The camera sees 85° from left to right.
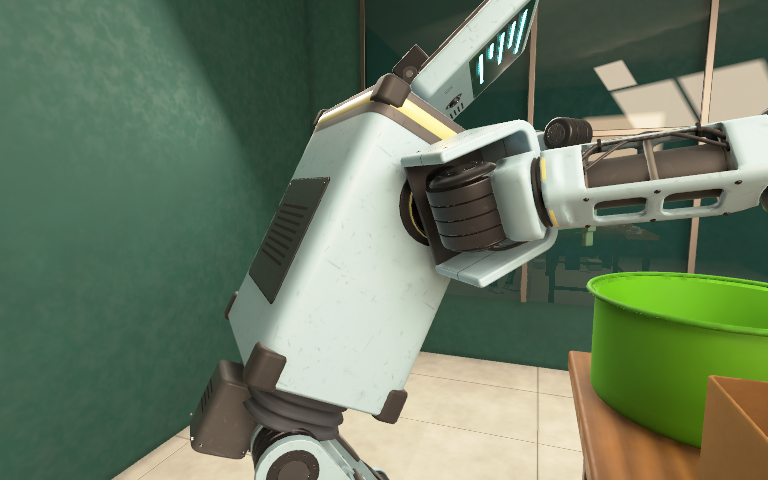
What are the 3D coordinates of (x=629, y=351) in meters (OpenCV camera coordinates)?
(0.449, 0.204, 0.769)

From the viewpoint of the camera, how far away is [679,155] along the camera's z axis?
42.7 cm

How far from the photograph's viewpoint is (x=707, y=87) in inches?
84.27

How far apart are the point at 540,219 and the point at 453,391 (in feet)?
6.89

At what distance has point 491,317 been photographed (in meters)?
2.75

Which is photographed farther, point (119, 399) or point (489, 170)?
point (119, 399)

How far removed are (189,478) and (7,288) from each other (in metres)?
0.97

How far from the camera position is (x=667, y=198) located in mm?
440

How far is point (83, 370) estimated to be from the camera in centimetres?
155.8

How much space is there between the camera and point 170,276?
6.281 ft

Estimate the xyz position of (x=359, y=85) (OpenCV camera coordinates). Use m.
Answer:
(-0.167, -1.051, 2.860)

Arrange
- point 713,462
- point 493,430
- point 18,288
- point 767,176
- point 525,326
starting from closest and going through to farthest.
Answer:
point 767,176
point 713,462
point 18,288
point 493,430
point 525,326

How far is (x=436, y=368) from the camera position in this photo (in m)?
2.68

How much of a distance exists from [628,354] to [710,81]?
2083mm

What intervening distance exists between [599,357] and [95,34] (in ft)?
6.34

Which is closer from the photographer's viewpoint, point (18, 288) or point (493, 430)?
point (18, 288)

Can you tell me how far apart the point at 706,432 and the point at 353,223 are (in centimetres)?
49.0

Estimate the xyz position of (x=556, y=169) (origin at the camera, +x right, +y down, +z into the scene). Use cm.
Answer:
(18.8, -7.7, 45.9)

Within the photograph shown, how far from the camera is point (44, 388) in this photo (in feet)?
4.71

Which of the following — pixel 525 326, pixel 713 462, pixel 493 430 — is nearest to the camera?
pixel 713 462

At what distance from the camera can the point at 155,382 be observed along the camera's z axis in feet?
6.10

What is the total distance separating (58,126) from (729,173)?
1.81 meters

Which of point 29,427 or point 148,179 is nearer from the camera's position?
point 29,427
